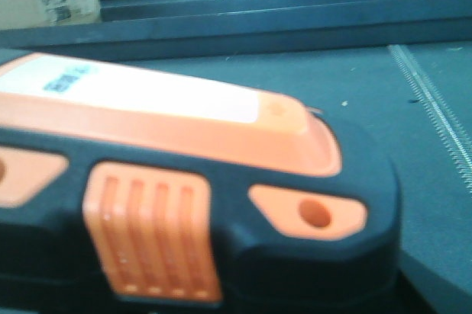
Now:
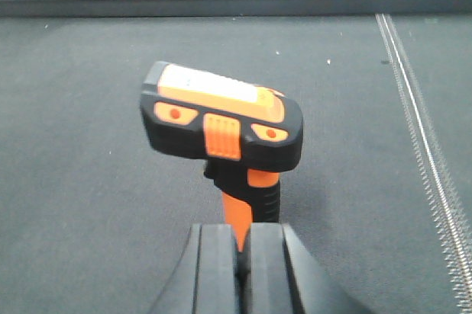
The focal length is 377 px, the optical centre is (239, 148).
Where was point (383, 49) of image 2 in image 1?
[407, 86]
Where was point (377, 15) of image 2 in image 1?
[391, 46]
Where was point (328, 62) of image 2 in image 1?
[345, 104]
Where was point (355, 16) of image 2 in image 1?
[365, 48]
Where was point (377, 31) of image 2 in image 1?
[395, 65]
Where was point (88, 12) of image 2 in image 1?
hidden
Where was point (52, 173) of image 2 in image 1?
out of view
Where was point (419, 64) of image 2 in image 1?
[456, 102]
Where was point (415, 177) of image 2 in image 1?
out of view
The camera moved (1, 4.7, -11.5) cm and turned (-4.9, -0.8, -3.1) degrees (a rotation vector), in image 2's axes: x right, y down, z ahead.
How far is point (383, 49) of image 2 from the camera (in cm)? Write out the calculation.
Same point in image 1: (407, 86)
Lens distortion: small
Without the rotation = (407, 86) rotated by (4.9, 0.8, 3.1) degrees = (420, 61)
Parallax in x = 420 - 383 = 37 px
Pixels from centre = 420 - 239 = 181 px
Depth = (focal length · move right - pixels from centre · move ahead) / parallax = (377 · 1 - 181 · (-11.5)) / 37 = (377 - (-2081.5)) / 37 = 2458.5 / 37 = 66.4 cm
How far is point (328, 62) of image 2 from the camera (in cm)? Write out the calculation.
Same point in image 1: (345, 104)
Lens distortion: small
Without the rotation = (345, 104) rotated by (4.9, 0.8, 3.1) degrees = (355, 77)
Parallax in x = 355 - 328 = 27 px
Pixels from centre = 355 - 239 = 116 px
Depth = (focal length · move right - pixels from centre · move ahead) / parallax = (377 · 1 - 116 · (-11.5)) / 27 = (377 - (-1334)) / 27 = 1711 / 27 = 63.4 cm
